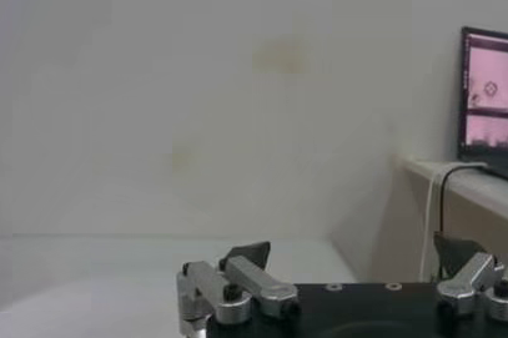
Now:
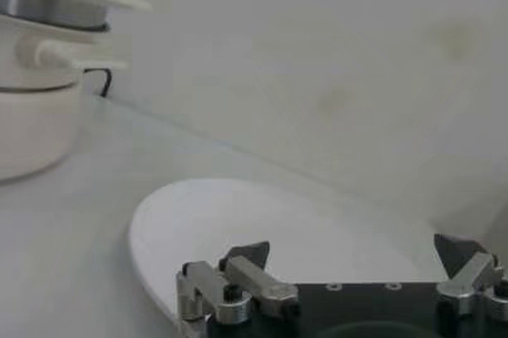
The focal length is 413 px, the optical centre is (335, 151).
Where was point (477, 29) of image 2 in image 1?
[299, 38]
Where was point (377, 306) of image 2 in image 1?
on the gripper
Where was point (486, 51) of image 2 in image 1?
[316, 56]
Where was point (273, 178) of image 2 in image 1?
[136, 256]
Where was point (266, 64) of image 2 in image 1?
[93, 139]
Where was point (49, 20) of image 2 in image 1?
out of view
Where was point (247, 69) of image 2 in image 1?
[74, 151]
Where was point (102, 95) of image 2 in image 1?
out of view
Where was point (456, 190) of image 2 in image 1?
[337, 196]
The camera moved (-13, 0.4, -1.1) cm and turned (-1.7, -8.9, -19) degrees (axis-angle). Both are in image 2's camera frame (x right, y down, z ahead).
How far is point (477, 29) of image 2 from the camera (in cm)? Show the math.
Same point in image 1: (299, 38)
Lens distortion: small
Corrected for the turn = (299, 38) rotated by (1.7, 8.9, 19) degrees = (403, 29)
Disparity in x = 403 − 477 = -74 px
Pixels from centre = 403 − 335 = 68 px
Depth = (focal length × move right − pixels from centre × move ahead) ÷ disparity = (413 × (-13) − 68 × (-1.1)) ÷ (-74) = (-5369 − (-74.8)) ÷ (-74) = -5294.2 ÷ (-74) = 71.5 cm
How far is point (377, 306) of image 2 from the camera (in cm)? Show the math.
Same point in image 1: it moves with the camera, so can't triangulate
Estimated depth ≈ 15.2 cm
